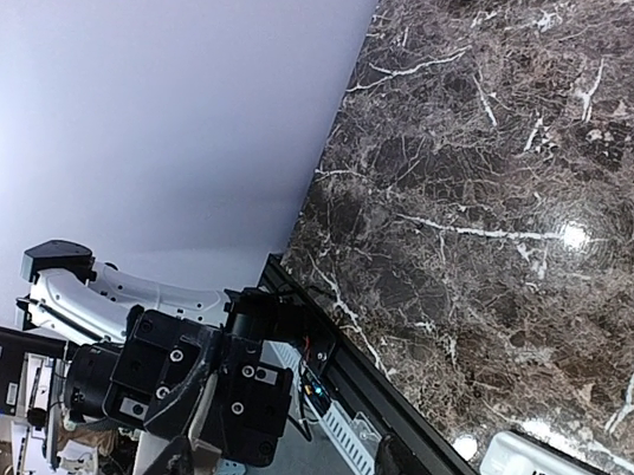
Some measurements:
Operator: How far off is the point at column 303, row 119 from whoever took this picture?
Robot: around 75.0 cm
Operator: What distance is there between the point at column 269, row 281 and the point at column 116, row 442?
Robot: around 277.1 cm
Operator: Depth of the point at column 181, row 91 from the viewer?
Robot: around 64.5 cm
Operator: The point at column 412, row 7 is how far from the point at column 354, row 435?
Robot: around 65.5 cm
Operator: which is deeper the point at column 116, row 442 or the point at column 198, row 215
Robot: the point at column 116, row 442
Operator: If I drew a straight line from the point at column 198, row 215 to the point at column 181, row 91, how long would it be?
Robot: around 22.9 cm
